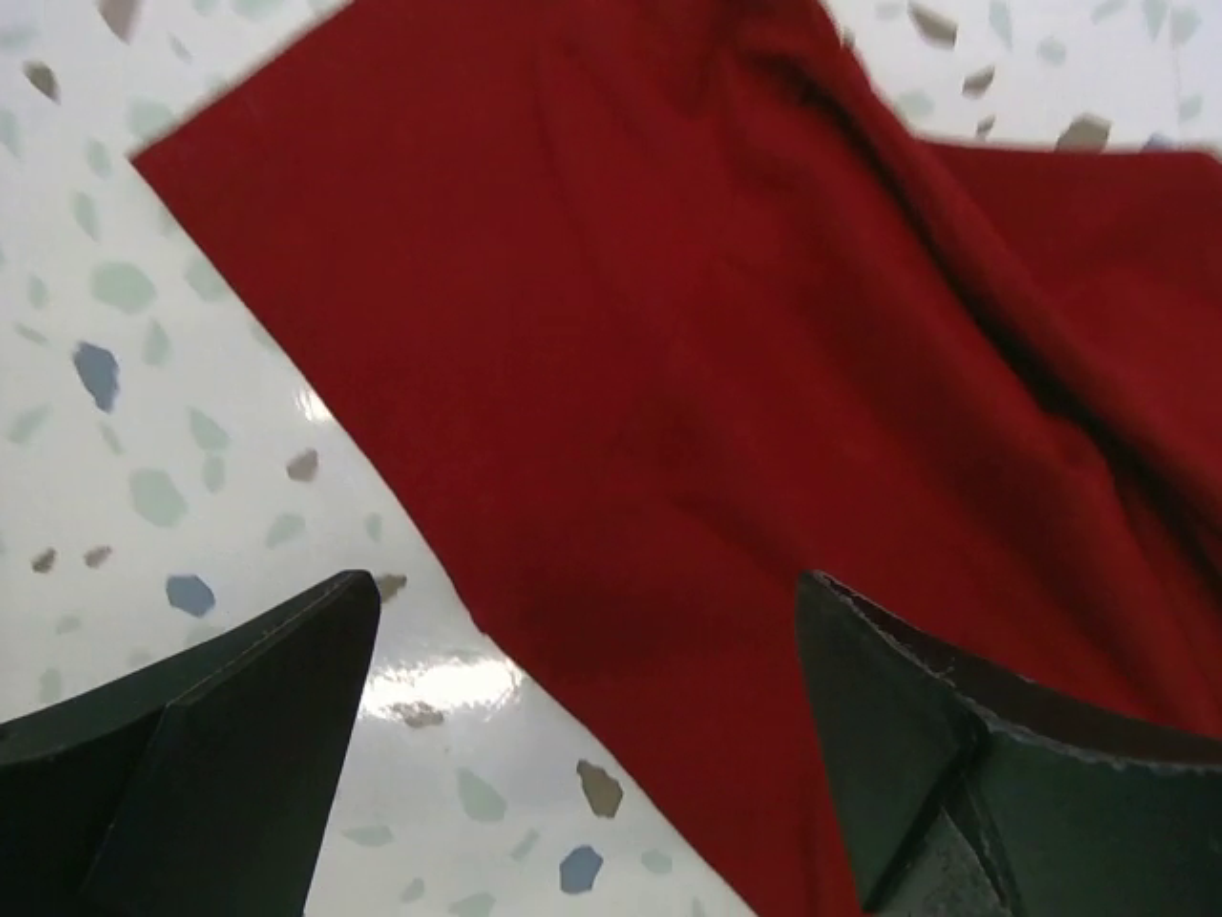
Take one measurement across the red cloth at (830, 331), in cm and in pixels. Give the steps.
Real span ≈ 22.3 cm
Opposite edges: (468, 602), (1068, 154)
Span in pixels = √((1068 − 468)² + (602 − 154)²) = 749 px
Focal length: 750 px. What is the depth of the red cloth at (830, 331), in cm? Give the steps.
Distance from the camera = focal length × real span ÷ span in pixels = 750 × 22.3 ÷ 749 = 22.3 cm
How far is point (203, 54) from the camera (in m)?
0.23
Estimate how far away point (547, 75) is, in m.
0.22
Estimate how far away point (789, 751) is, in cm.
22.2
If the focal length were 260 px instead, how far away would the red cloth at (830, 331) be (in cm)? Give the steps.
Distance from the camera = focal length × real span ÷ span in pixels = 260 × 22.3 ÷ 749 = 7.7 cm
